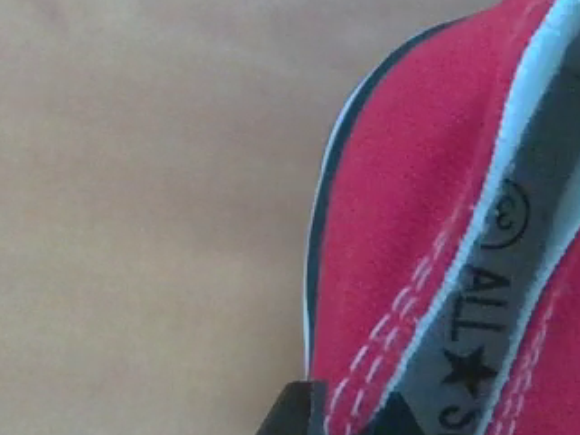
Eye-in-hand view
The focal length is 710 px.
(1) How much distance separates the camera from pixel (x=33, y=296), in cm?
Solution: It's roughly 17.7 centimeters from the lens.
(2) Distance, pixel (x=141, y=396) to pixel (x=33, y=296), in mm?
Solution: roughly 36 millimeters
